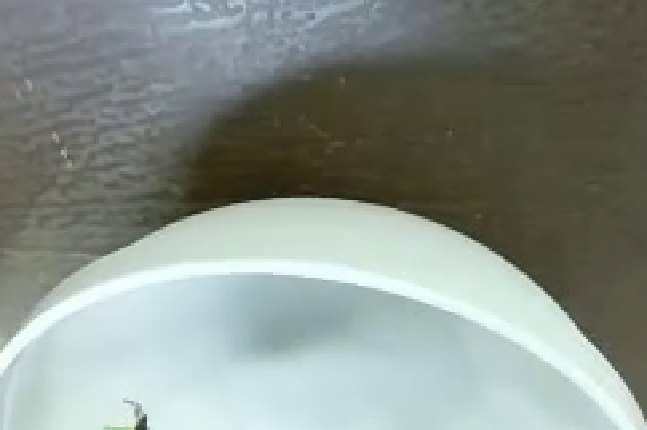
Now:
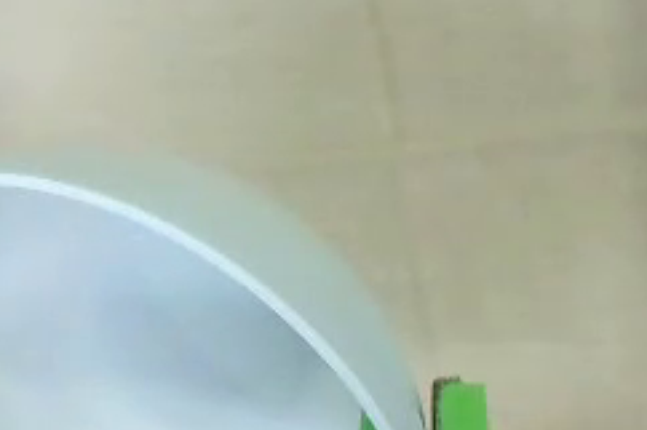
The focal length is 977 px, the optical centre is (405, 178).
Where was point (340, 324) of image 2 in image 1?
moved
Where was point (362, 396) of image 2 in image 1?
moved
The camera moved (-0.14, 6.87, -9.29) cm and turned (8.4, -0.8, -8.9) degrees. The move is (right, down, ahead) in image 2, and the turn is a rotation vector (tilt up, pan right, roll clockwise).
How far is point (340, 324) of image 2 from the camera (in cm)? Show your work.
In image 1: it moved, so can't triangulate
Depth ≈ 12.5 cm
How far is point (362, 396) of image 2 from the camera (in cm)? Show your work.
In image 1: it moved, so can't triangulate
Depth ≈ 12.0 cm
